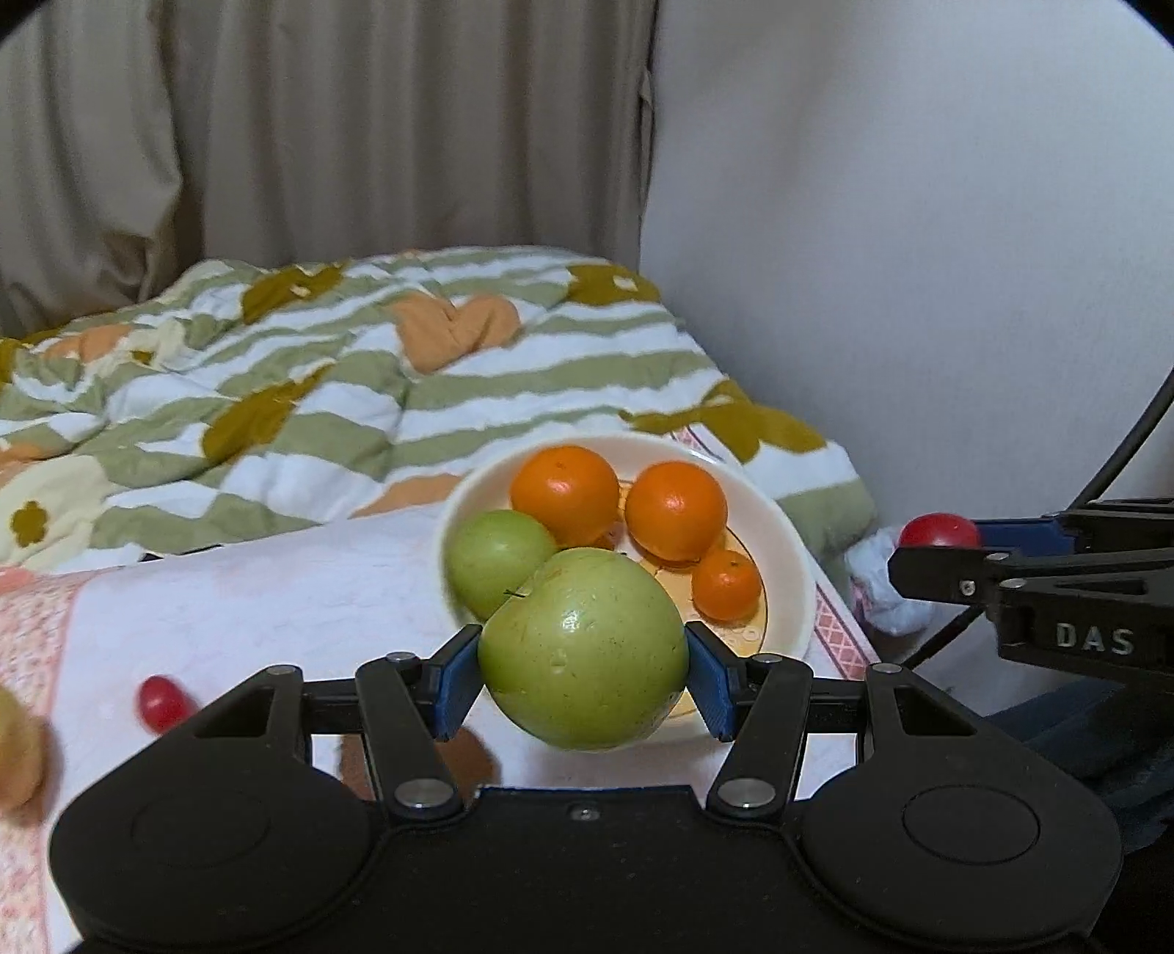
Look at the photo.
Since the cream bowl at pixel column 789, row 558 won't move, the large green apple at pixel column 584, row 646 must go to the right in the image to meet it.
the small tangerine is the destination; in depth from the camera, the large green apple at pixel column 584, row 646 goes farther
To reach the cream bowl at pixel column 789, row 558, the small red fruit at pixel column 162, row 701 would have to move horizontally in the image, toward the right.
